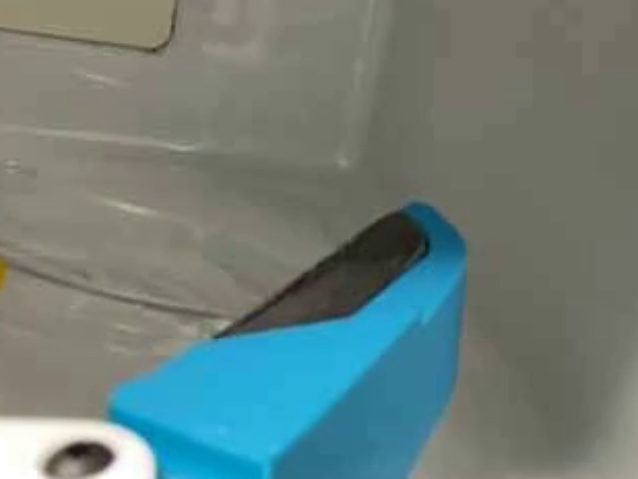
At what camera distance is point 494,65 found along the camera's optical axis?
26.3 cm

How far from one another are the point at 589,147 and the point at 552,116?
2.0 cm

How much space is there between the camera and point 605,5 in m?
0.21

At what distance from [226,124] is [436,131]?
8.3cm

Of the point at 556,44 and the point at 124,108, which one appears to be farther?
the point at 124,108

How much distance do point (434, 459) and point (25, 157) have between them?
0.19 metres

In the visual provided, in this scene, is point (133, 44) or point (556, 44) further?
point (133, 44)

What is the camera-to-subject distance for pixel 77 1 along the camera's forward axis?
1.032 feet

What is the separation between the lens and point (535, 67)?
0.24 m

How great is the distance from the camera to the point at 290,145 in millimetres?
347

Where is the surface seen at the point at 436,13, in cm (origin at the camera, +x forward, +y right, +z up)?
(30.0, 3.9, 7.5)

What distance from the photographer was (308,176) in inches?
13.77

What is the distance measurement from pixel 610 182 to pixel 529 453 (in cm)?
6.3

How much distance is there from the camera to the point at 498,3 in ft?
0.86

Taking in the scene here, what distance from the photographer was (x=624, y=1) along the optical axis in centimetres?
20.4

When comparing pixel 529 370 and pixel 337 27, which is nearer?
pixel 529 370

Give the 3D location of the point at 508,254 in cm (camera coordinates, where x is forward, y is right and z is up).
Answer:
(25.1, 5.1, -0.4)
